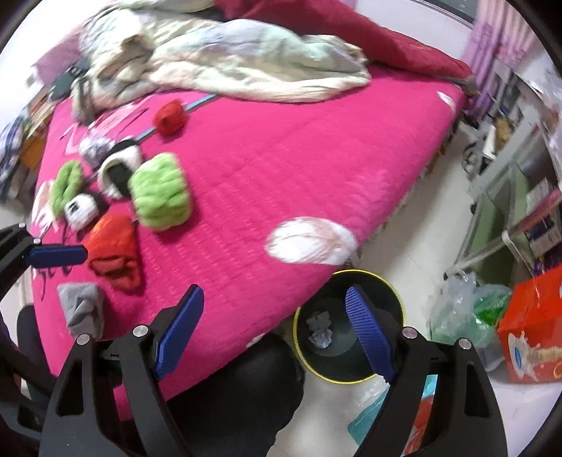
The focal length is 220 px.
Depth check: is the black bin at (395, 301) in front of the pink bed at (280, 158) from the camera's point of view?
no
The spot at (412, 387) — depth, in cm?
4.5 centimeters
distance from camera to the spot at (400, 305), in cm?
39.4 centimeters
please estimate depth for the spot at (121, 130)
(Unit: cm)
33.0 centimeters
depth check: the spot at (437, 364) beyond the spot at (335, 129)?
no
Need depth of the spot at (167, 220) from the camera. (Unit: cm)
19.3 centimeters
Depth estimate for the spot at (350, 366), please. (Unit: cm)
47.5 centimeters
